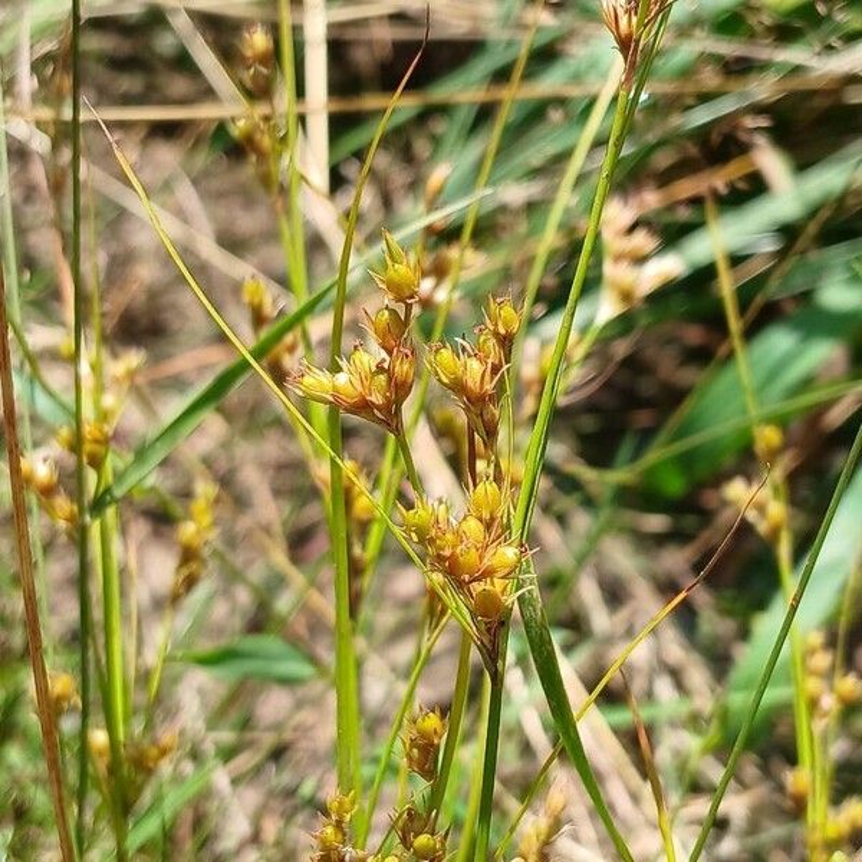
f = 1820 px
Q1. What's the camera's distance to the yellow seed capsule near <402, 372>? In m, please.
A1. around 0.125 metres

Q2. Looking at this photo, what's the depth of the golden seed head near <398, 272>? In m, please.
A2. around 0.126 metres

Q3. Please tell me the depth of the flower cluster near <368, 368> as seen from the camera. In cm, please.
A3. around 12.6 centimetres

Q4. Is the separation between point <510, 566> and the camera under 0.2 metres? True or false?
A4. true

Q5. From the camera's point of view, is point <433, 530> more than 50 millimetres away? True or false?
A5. true

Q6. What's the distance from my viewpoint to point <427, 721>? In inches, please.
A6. around 5.2 inches

